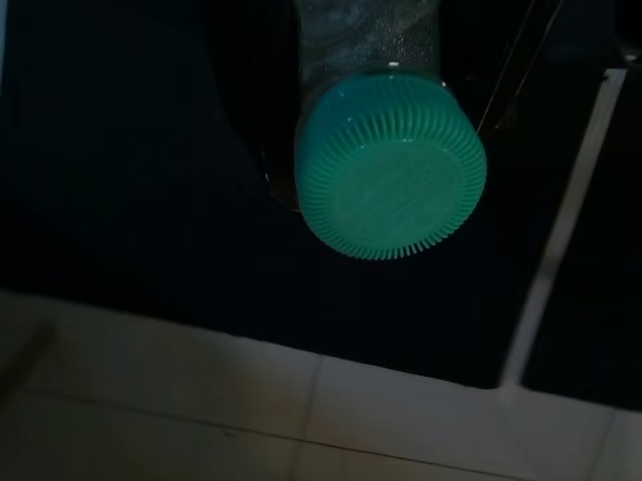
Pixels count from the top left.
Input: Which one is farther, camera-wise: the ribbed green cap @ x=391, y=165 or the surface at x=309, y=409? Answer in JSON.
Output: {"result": "surface at x=309, y=409"}
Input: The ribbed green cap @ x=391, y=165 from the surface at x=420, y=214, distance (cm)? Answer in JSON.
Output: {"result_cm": 1.2}
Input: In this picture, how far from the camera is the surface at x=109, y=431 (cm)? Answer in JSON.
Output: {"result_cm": 74.8}
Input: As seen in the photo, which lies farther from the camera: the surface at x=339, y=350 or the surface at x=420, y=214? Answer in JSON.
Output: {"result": "surface at x=339, y=350"}
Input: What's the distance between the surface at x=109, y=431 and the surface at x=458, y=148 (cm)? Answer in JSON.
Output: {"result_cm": 88.2}
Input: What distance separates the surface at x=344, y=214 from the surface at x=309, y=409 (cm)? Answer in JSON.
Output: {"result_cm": 61.7}
